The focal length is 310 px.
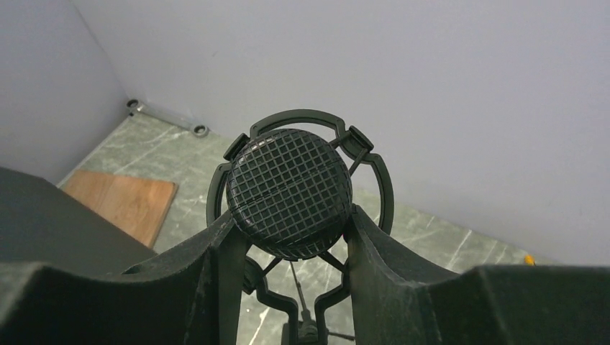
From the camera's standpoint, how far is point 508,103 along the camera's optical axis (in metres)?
0.360

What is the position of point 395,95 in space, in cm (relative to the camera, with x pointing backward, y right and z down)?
(-42.4, 11.5, -10.3)

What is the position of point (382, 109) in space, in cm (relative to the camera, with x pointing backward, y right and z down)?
(-45.3, 10.4, -8.9)

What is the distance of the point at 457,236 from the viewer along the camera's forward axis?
56.3 cm

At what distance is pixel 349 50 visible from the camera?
1.319ft

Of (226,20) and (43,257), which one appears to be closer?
(43,257)

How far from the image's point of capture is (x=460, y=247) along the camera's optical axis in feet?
1.813

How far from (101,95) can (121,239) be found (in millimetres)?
374

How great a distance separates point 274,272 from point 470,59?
426mm

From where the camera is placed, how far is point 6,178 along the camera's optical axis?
51.6cm

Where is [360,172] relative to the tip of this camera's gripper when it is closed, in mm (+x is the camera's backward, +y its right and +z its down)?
(-439, 99, -17)

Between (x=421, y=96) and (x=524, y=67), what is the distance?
0.115m

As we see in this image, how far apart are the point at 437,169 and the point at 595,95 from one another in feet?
0.707

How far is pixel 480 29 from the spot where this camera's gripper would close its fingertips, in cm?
29.0

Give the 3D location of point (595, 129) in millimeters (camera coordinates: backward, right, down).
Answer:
(-336, 310, -46)

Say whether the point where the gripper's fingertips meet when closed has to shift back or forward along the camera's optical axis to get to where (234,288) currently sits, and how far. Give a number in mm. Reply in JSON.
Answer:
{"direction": "back", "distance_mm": 43}

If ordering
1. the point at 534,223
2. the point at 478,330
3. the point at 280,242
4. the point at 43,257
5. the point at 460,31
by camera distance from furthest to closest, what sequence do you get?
the point at 534,223 > the point at 43,257 > the point at 460,31 > the point at 280,242 > the point at 478,330

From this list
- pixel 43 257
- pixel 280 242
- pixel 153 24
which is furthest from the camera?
pixel 153 24

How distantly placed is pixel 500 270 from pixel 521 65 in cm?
36.9

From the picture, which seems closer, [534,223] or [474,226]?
[534,223]

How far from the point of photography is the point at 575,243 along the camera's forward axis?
48.3 centimetres

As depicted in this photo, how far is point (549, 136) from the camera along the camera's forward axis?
366 millimetres

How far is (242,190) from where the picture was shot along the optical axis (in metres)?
0.118

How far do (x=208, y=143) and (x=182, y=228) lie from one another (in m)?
0.202

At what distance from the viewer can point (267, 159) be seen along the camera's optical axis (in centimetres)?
12.1

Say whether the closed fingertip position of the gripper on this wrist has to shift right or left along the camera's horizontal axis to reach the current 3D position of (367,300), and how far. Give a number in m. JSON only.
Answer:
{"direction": "right", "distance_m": 0.021}

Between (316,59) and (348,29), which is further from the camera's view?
(316,59)
